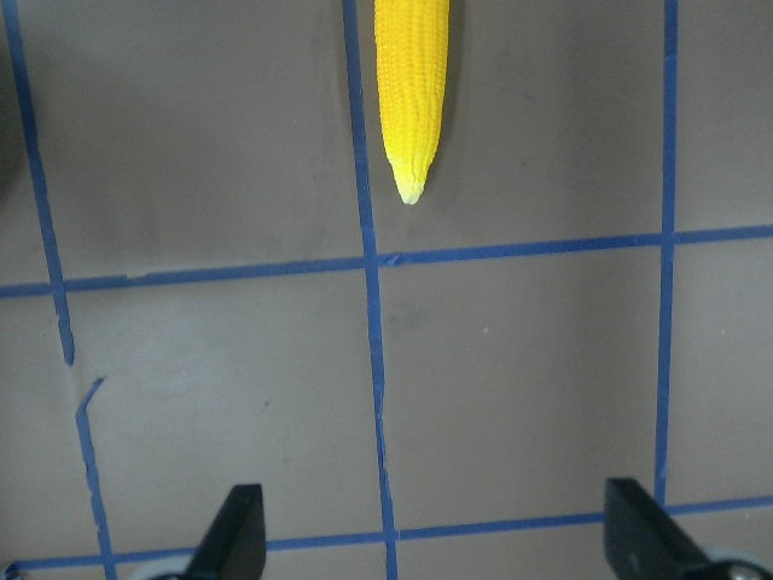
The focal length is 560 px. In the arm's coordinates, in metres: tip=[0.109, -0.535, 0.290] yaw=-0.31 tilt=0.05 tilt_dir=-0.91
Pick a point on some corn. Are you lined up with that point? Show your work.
Corn: pixel (412, 27)
Spot straight below the gripper: (393, 318)
Gap right in the picture ≈ 0.017 m
Gap up in the picture ≈ 0.201 m
Picture right, in the arm's axes = (cos(yaw), sin(yaw)) = (cos(-0.31), sin(-0.31)) = (0.952, -0.305)
Picture up, in the arm's axes = (-sin(yaw), cos(yaw)) = (0.305, 0.952)
Move = gap right · picture right + gap up · picture up = 0.017 · (0.952, -0.305) + 0.201 · (0.305, 0.952) = (0.077, 0.186) m
Goal = tip + move = (0.109, -0.535) + (0.077, 0.186) = (0.186, -0.349) m
Distance to move = √(0.077² + 0.186²) = 0.201 m
Lined up (within 0.02 m)? 0.201 ≥ 0.02, so no
